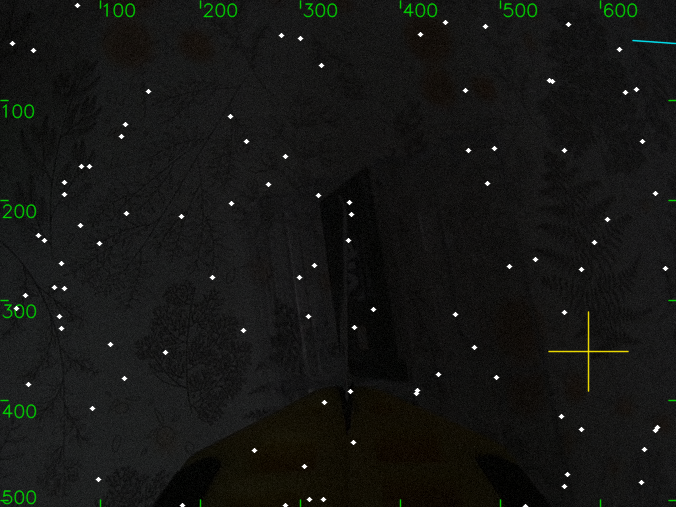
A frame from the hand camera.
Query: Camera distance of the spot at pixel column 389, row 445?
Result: Approximately 7.1 cm.
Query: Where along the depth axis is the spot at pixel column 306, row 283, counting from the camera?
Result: Approximately 24.2 cm.
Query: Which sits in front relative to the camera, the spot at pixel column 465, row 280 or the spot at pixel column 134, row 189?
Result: The spot at pixel column 134, row 189.
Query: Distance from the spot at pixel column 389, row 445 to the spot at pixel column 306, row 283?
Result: Approximately 17.5 cm.
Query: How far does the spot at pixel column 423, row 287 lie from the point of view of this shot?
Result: Approximately 26.2 cm.
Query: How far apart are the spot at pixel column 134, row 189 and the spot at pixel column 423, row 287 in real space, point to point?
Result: Approximately 17.9 cm.
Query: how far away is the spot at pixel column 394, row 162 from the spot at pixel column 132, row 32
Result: Approximately 17.8 cm.
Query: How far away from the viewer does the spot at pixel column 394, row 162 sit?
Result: Approximately 27.3 cm.
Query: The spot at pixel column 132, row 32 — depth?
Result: Approximately 24.3 cm.
